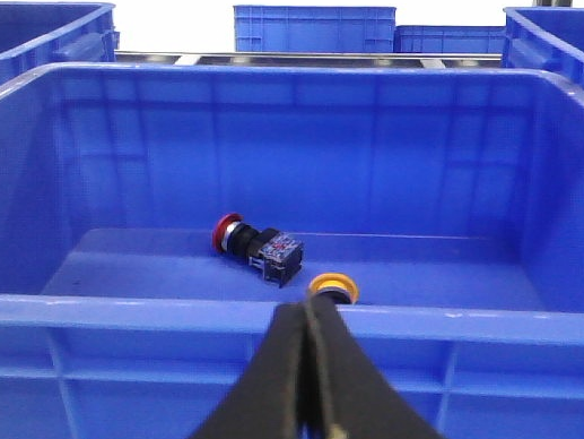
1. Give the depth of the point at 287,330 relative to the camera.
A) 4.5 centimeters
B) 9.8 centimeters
B) 9.8 centimeters
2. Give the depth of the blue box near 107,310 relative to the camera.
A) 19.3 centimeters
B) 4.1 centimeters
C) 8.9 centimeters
A) 19.3 centimeters
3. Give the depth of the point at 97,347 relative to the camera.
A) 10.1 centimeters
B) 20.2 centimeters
B) 20.2 centimeters
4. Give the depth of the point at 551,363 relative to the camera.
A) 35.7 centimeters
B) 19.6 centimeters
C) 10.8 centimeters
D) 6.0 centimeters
B) 19.6 centimeters
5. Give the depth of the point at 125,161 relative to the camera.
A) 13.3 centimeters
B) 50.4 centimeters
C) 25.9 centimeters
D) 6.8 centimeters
B) 50.4 centimeters
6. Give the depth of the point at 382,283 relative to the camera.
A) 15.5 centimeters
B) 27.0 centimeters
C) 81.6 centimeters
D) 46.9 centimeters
D) 46.9 centimeters
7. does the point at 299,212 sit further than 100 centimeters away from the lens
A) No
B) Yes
A) No
